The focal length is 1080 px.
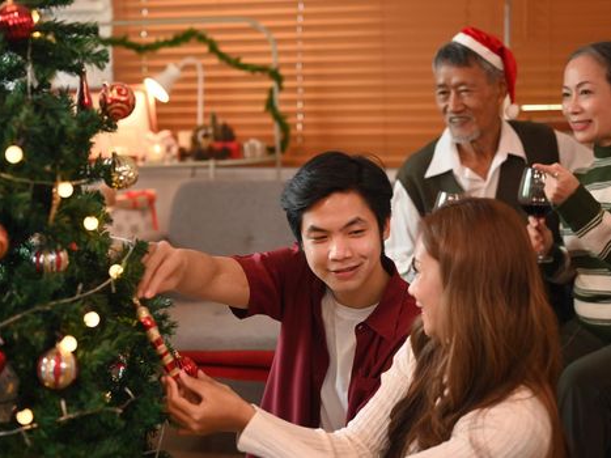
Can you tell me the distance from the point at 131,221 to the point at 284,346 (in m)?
2.31

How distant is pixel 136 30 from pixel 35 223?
364 centimetres

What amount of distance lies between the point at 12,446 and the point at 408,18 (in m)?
3.51

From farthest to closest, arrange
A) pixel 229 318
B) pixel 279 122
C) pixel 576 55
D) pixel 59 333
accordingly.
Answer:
1. pixel 279 122
2. pixel 229 318
3. pixel 576 55
4. pixel 59 333

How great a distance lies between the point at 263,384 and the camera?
143 inches

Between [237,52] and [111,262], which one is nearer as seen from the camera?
[111,262]

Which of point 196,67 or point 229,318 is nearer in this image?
point 229,318

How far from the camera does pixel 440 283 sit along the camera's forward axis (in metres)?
1.68

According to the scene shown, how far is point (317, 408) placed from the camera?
83.1 inches

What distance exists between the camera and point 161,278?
170 centimetres

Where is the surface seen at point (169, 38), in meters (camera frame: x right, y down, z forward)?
(-0.61, -0.85, 4.82)

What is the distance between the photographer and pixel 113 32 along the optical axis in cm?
496

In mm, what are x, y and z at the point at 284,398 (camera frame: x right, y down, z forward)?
(-41, 335, 2133)

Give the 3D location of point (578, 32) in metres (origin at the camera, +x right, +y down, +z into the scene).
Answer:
(1.12, -0.81, 4.48)

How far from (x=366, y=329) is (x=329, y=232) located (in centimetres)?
20

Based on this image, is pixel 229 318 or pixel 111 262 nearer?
pixel 111 262

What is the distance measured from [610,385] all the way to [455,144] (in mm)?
968

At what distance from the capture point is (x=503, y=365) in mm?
1651

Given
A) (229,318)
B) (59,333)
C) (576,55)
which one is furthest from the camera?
(229,318)

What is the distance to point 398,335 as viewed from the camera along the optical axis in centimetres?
204

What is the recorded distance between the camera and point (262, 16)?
483cm

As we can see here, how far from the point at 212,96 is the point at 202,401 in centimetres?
339

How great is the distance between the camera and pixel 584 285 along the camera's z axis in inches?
114
